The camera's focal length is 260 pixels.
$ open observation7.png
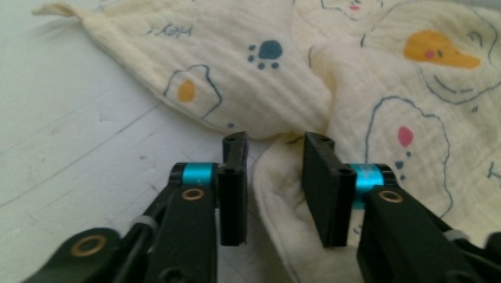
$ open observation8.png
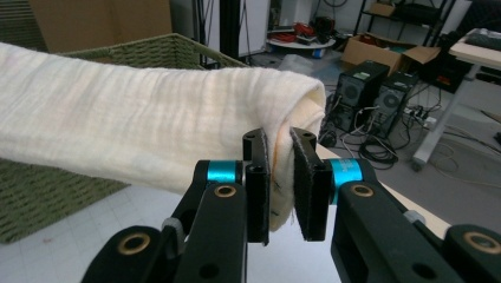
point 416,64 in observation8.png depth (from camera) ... 222.1 cm.
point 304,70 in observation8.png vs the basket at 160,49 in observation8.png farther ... Point 304,70 in observation8.png.
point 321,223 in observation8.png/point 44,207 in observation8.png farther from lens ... Point 44,207 in observation8.png.
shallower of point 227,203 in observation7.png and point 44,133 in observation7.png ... Point 227,203 in observation7.png.
